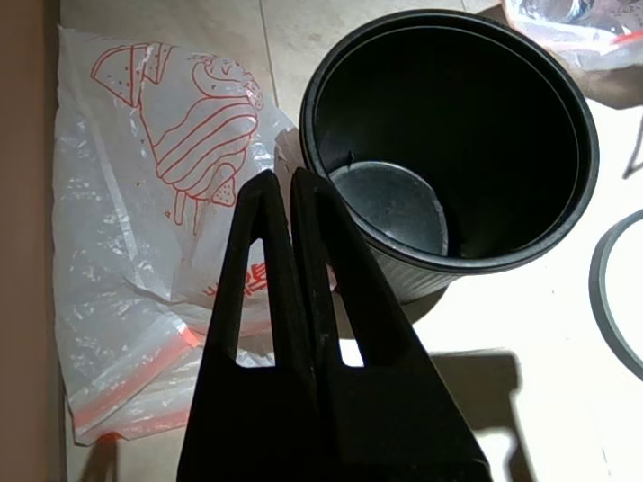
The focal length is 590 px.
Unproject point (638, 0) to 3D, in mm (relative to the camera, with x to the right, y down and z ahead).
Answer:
(386, -297, 770)

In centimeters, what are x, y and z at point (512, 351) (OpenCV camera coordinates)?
(22.9, 13.4, 76.5)

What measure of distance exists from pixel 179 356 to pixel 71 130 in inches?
11.38

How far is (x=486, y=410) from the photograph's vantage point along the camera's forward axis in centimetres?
73.9

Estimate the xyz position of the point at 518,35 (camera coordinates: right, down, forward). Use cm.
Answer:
(17.8, -18.9, 56.1)

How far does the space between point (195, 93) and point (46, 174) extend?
190 mm

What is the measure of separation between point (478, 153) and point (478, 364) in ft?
0.848

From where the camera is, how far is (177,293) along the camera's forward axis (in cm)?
60.7

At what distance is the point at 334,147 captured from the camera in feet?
2.316

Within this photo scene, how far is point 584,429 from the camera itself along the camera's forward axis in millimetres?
747

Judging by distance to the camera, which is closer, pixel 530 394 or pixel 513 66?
pixel 513 66

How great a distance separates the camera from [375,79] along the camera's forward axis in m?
0.619

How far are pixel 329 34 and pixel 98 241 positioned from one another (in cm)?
48.6

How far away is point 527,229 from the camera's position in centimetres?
54.8

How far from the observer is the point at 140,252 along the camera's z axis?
614 millimetres

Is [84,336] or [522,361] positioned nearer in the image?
[84,336]

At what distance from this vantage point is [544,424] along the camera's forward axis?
2.439ft

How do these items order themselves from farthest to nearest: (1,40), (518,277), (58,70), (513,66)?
1. (518,277)
2. (58,70)
3. (513,66)
4. (1,40)

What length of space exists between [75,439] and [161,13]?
611 millimetres

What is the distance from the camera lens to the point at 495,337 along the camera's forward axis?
767mm

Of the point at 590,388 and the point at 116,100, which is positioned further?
the point at 590,388

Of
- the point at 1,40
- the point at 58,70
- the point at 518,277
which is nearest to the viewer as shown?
the point at 1,40

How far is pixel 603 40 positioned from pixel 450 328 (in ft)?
1.404
